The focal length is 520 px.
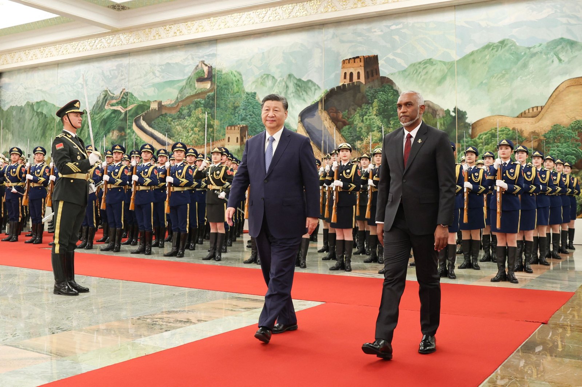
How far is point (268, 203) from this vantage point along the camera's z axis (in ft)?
12.2

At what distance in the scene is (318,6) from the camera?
14719mm

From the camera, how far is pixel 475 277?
22.6ft

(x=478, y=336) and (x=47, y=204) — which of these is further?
(x=47, y=204)

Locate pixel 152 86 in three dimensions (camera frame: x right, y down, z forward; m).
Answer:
(-4.78, -3.70, 17.97)

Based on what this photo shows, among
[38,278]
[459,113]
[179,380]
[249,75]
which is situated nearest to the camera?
[179,380]

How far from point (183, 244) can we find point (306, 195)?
5.57 m

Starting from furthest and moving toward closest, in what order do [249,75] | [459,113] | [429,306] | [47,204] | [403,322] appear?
[249,75], [459,113], [47,204], [403,322], [429,306]

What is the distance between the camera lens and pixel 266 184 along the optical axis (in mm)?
3748

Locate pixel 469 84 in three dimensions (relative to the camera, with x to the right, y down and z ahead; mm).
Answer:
(4523, -2767, 13203)

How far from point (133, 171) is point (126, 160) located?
914 millimetres

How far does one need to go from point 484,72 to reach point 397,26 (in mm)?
2635

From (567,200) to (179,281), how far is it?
7.86 m

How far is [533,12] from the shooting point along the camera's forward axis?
1251 cm

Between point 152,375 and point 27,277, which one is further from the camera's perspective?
point 27,277

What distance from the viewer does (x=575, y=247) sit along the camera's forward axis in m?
11.3

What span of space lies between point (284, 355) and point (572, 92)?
11612mm

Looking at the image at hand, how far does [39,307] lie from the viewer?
4.73 meters

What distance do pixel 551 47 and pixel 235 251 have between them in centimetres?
891

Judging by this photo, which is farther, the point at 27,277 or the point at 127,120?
the point at 127,120

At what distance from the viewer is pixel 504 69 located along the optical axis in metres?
12.8

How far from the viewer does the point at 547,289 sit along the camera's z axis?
5.90 m

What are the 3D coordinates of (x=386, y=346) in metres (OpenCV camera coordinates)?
(0.57, 0.91, 3.09)
